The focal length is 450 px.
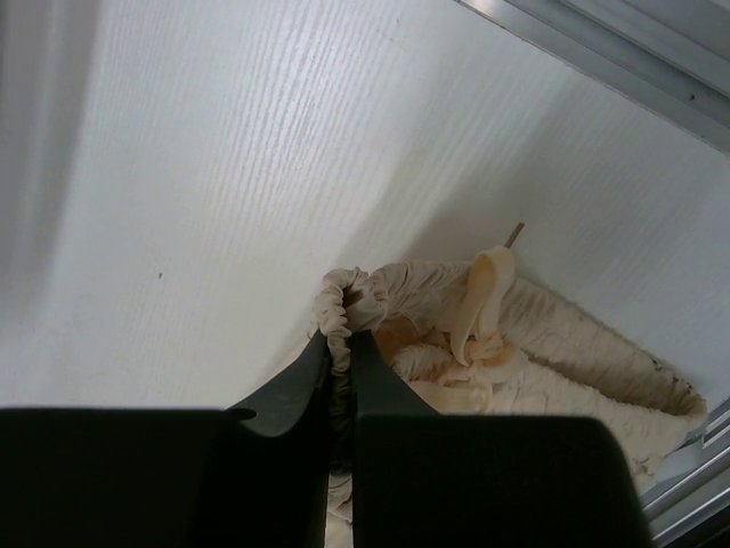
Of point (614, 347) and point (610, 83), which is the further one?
point (614, 347)

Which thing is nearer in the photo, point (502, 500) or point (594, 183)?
point (502, 500)

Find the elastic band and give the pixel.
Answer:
(342,314)

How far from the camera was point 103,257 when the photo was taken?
26.4 centimetres

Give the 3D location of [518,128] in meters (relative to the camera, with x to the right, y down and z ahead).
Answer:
(0.066, -0.065, 0.191)

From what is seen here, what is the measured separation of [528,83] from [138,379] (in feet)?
0.962

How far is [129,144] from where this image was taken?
22.9 cm

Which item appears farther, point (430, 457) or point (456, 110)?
point (456, 110)

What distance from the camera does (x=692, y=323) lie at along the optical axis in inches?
8.35

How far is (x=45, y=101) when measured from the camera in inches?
8.97

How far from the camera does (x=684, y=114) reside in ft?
0.585

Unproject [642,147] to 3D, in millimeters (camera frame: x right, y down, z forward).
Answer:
(116, -56, 185)

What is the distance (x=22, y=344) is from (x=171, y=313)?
131 mm

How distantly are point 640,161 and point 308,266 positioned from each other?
162 millimetres

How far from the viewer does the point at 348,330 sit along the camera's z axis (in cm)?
13.2

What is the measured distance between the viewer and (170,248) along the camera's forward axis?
25.2 cm

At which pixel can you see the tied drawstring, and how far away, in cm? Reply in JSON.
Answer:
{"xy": [484, 308], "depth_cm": 19.1}

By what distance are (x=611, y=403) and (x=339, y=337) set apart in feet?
0.535

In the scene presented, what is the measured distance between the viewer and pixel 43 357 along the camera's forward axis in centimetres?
31.2
